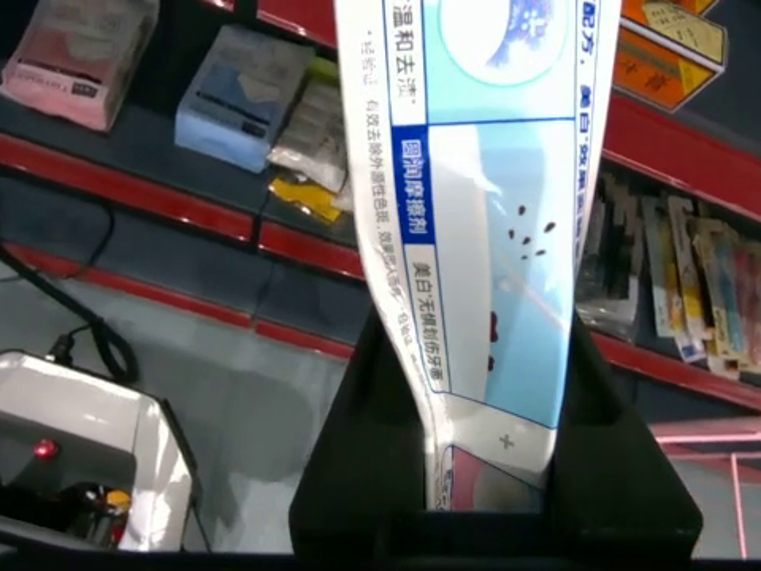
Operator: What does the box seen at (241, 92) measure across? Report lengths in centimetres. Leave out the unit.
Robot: 12.2
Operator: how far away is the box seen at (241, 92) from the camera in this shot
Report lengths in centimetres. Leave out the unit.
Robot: 70.0
